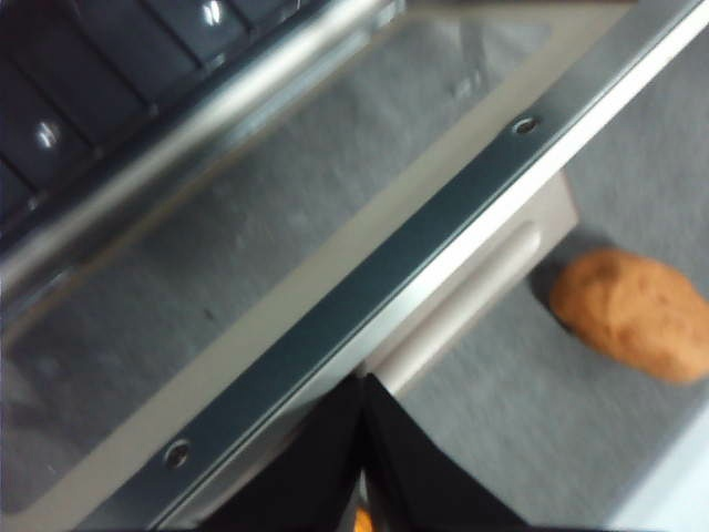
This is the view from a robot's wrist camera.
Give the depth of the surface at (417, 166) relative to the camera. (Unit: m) 0.158m
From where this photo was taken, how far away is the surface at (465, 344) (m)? 0.303m
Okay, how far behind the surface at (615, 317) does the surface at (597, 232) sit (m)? 0.052m
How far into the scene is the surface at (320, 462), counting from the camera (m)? 0.083m
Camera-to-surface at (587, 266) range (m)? 0.285m
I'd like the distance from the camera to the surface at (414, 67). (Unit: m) 0.307m
